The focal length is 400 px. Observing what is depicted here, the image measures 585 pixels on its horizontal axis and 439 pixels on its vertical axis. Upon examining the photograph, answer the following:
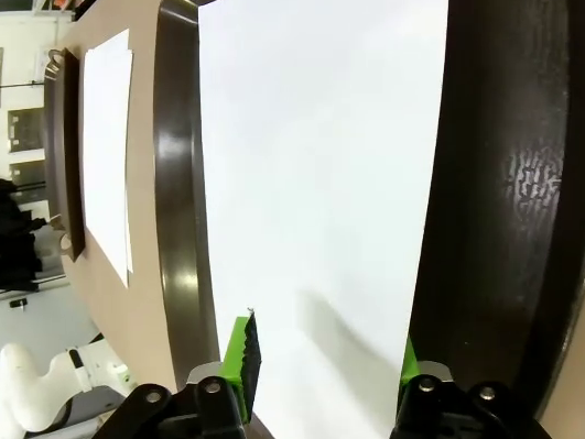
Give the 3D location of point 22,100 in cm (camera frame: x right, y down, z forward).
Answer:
(-288.5, -124.9, 340.9)

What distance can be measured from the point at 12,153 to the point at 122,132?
13.567 feet

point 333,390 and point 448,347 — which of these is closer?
point 448,347

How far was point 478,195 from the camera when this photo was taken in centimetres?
14.4

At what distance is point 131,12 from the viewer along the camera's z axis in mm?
389

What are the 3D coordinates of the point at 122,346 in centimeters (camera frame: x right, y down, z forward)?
(-28.9, 21.2, 60.9)

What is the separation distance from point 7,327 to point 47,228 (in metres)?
1.29

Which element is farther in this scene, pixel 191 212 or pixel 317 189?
pixel 191 212

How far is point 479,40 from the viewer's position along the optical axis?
131mm

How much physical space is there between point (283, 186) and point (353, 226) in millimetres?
53

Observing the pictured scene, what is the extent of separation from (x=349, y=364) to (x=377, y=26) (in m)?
0.17

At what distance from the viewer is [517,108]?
0.13 meters

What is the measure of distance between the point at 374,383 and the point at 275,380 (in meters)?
0.09

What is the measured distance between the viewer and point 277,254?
9.24 inches

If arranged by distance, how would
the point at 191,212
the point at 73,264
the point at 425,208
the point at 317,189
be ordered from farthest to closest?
the point at 73,264, the point at 191,212, the point at 317,189, the point at 425,208

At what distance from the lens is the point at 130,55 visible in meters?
0.40

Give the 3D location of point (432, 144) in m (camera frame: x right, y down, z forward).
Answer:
(0.055, -0.030, 0.149)

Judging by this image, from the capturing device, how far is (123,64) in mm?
416

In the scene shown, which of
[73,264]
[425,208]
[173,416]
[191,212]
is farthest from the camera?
[73,264]

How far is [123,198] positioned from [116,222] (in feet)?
0.19

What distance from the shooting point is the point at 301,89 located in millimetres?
200

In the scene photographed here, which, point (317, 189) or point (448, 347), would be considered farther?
point (317, 189)

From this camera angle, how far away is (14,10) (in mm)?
3053
